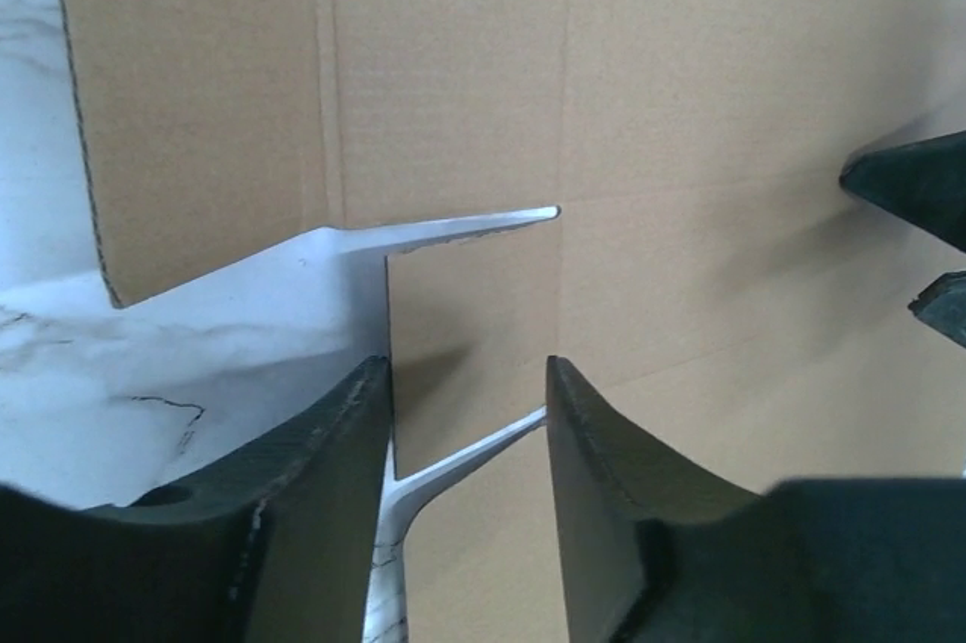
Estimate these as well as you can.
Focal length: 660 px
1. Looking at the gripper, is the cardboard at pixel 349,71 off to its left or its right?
From what I can see, left.
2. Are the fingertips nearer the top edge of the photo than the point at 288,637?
Yes.
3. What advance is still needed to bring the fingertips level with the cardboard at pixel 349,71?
Around 3.9 centimetres to go.
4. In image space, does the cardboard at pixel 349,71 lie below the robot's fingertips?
No.
